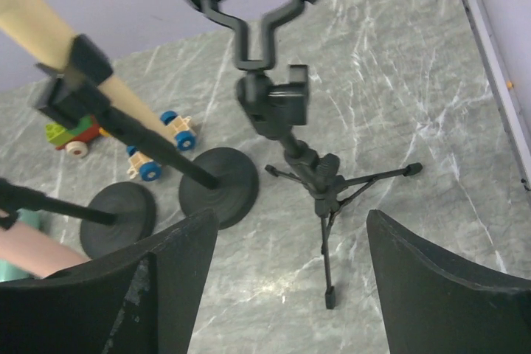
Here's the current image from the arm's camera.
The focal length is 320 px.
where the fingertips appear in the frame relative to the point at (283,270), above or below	above
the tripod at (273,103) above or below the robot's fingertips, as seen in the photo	above
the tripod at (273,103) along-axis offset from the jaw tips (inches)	2
